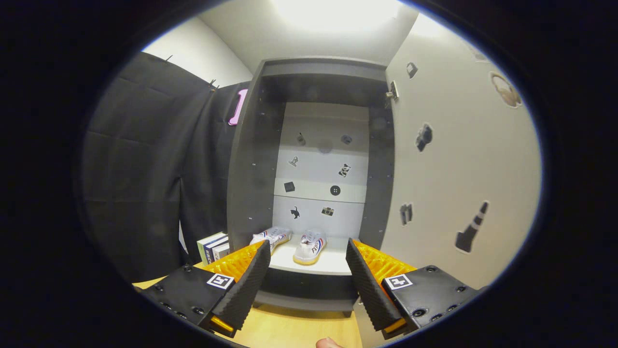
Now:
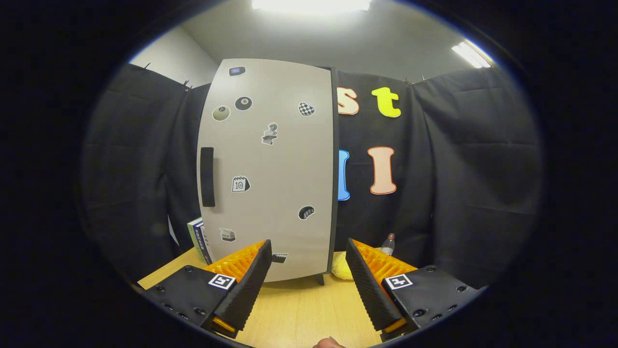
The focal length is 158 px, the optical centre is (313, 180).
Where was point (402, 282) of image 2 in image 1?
on the gripper
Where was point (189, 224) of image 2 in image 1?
[200, 242]
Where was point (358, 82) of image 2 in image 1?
hidden
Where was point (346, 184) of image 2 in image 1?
hidden
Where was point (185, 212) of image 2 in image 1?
[200, 223]
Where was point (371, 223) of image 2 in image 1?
hidden
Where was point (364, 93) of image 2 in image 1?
hidden
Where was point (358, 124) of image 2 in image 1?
hidden
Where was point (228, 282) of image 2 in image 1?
on the gripper
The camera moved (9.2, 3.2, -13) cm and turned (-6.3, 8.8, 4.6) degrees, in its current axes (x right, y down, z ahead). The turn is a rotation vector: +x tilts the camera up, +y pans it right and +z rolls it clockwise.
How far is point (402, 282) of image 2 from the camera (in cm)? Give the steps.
In image 1: it moves with the camera, so can't triangulate
Estimated depth ≈ 5.8 cm
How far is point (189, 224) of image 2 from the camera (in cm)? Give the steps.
In image 1: (200, 242)
Lens distortion: too large to triangulate
Estimated depth ≈ 48.7 cm
